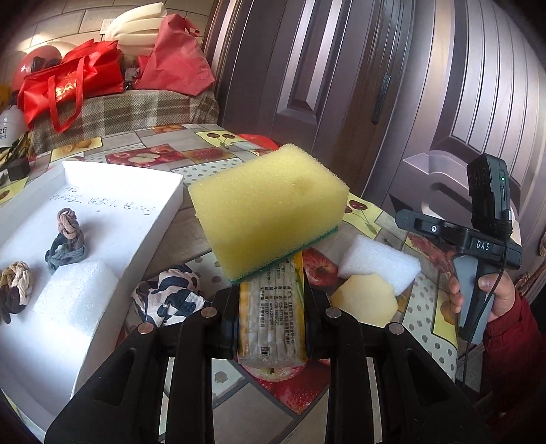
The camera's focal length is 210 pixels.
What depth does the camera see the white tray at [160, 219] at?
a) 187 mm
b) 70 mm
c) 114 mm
a) 187 mm

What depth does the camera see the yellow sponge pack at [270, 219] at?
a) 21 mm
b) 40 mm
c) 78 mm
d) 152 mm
c) 78 mm

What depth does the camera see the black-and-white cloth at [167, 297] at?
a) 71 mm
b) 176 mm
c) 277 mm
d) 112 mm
d) 112 mm

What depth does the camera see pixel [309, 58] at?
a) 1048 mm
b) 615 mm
b) 615 mm

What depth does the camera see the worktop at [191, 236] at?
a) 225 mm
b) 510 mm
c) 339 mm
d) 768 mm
a) 225 mm

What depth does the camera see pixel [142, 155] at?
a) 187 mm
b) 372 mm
b) 372 mm

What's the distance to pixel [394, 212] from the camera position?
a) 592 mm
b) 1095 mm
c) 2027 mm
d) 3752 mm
a) 592 mm

